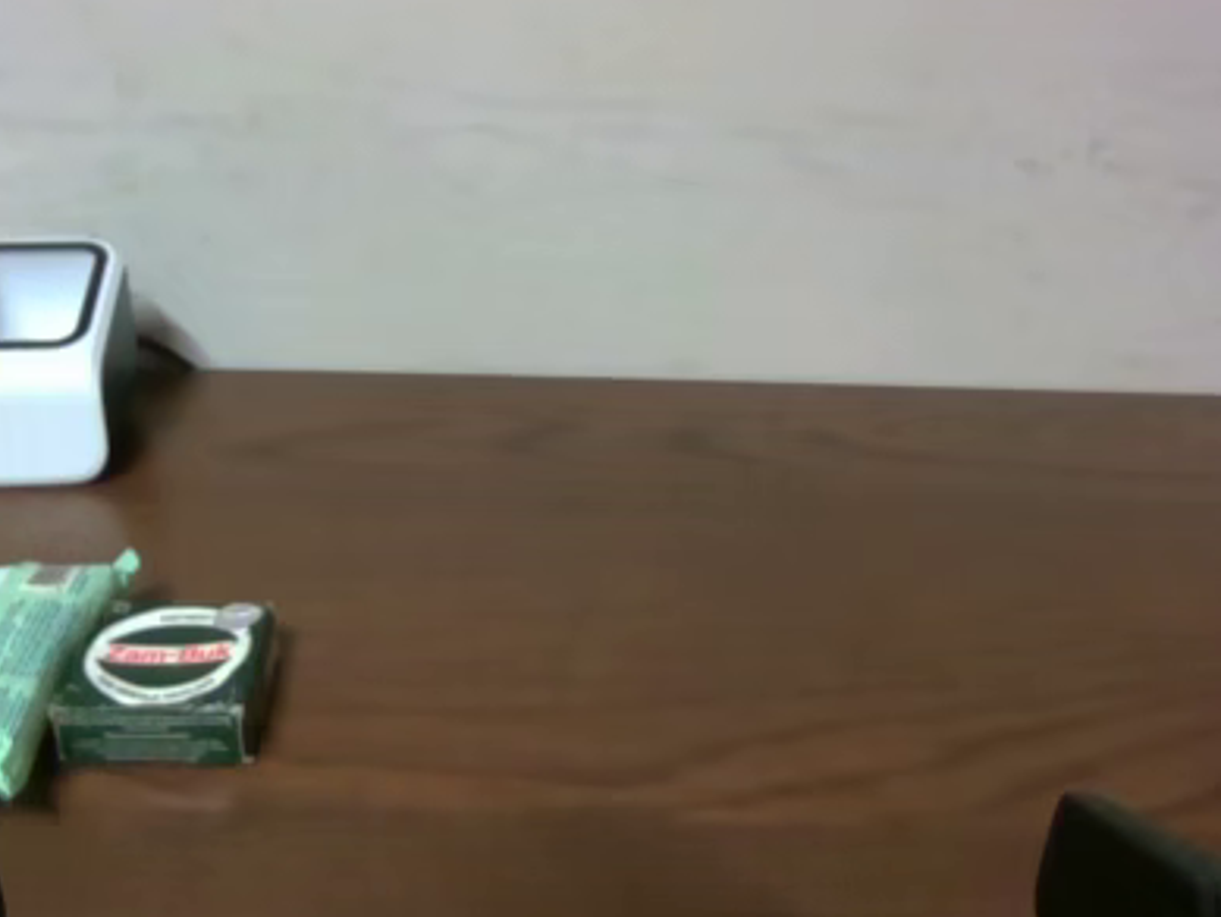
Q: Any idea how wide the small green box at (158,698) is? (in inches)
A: It's about 2.6 in across.
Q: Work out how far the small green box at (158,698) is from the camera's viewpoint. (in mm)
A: Approximately 324 mm.
